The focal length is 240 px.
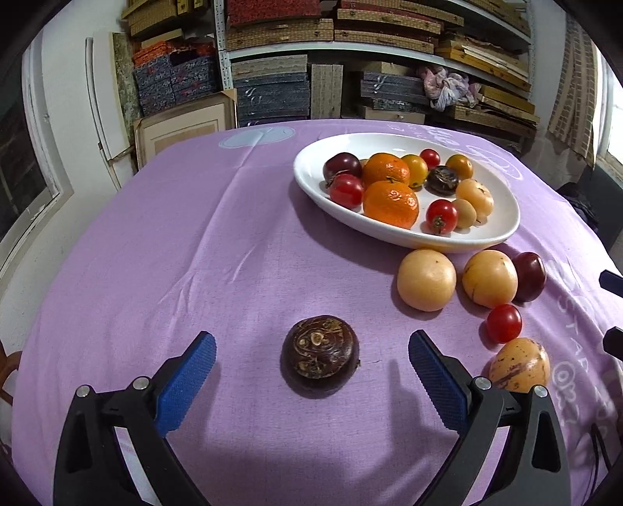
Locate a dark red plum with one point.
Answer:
(530, 275)

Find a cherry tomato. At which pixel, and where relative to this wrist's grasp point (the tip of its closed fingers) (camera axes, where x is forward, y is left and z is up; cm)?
(504, 323), offset (-1.4, -12.5, -0.3)

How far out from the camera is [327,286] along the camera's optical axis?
17.1 cm

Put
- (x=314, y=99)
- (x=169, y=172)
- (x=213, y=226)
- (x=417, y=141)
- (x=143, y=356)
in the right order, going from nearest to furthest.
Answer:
(x=143, y=356) → (x=213, y=226) → (x=417, y=141) → (x=169, y=172) → (x=314, y=99)

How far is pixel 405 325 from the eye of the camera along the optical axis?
147 millimetres

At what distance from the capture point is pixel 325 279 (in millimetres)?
176

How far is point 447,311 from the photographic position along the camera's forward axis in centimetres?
15.0

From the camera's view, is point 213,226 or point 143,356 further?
point 213,226

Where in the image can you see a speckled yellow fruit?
[520, 364]

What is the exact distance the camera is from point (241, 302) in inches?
6.47

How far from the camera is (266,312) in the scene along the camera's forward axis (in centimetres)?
15.8

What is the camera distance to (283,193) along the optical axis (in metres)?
0.264

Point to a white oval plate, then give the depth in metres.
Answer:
(502, 238), 0.147 metres

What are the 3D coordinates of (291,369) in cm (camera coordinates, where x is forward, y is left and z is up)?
(11.5, 1.1, -5.4)

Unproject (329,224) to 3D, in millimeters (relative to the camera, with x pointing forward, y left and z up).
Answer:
(221, -16, 38)

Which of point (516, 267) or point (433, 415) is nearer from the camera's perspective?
point (433, 415)

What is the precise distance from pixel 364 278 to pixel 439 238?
0.063 meters

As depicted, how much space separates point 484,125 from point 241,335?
1597 mm

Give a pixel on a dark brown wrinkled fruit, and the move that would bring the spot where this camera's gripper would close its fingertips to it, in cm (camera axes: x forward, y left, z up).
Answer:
[320,356], offset (-1.9, -0.4, -1.0)

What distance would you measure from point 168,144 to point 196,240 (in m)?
1.238

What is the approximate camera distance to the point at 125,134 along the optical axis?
931 mm

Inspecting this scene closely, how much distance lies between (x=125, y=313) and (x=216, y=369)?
107 millimetres
